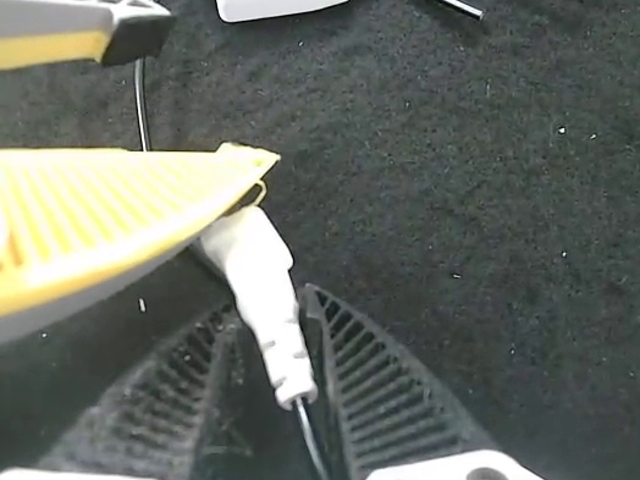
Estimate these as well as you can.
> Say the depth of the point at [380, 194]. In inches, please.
About 7.3 inches.
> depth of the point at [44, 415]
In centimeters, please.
About 16.7 centimeters.
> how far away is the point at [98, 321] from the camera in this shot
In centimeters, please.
About 17.4 centimeters.
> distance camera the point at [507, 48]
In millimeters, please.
About 201 millimeters.
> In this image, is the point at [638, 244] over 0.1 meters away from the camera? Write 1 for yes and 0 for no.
1
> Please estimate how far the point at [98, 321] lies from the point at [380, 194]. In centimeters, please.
About 9.9 centimeters.
